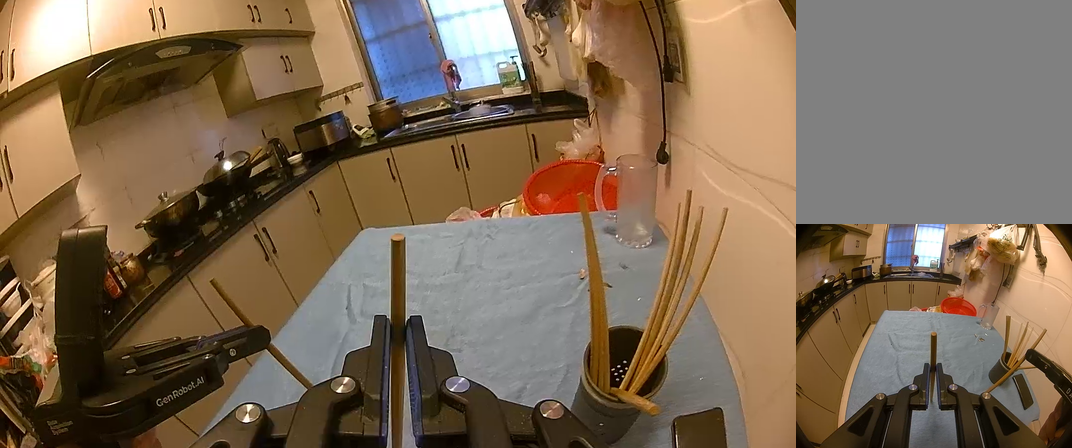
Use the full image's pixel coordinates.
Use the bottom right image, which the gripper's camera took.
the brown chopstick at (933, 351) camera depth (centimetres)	11.5
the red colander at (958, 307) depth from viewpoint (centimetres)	105.4
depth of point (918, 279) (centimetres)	129.5
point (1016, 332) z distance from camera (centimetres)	52.6
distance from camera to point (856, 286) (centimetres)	95.7
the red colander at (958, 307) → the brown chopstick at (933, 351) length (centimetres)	103.6
